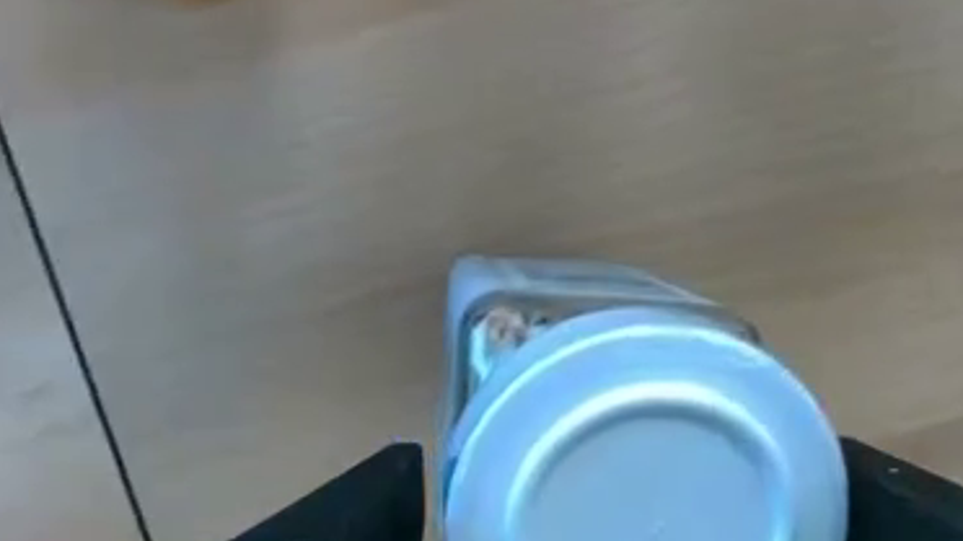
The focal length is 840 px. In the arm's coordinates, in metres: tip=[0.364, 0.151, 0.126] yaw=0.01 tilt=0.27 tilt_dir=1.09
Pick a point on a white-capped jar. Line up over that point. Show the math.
White-capped jar: pixel (643, 511)
Going straight down, the gripper lands at: (608, 474)
Gap right in the picture ≈ -0.001 m
Gap up in the picture ≈ 0.002 m
Picture right, in the arm's axes = (cos(yaw), sin(yaw)) = (cos(0.01), sin(0.01)) = (1.000, 0.010)
Picture up, in the arm's axes = (-sin(yaw), cos(yaw)) = (-0.010, 1.000)
Move = gap right × picture right + gap up × picture up = -0.001 × (1.000, 0.010) + 0.002 × (-0.010, 1.000) = (-0.001, 0.002) m
Goal = tip + move = (0.364, 0.151) + (-0.001, 0.002) = (0.363, 0.153) m
Length of the move = √((-0.001)² + 0.002²) = 0.002 m
Lined up before moving (within 0.02 m)? 0.002 < 0.02, so yes
